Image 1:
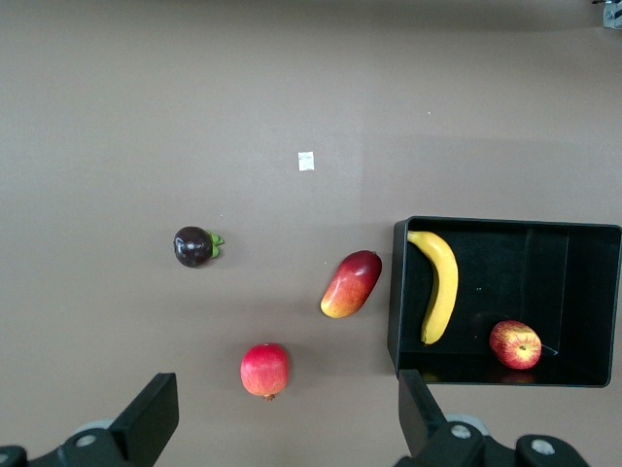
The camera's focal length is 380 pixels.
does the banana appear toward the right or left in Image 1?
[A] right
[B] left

A

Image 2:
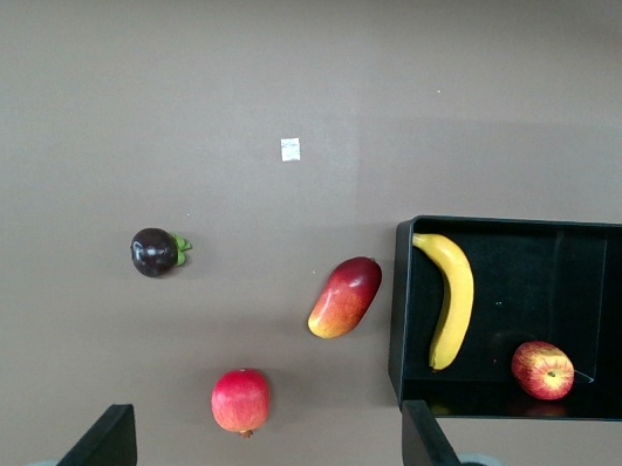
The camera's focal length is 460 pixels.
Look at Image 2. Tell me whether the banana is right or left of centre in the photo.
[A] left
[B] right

B

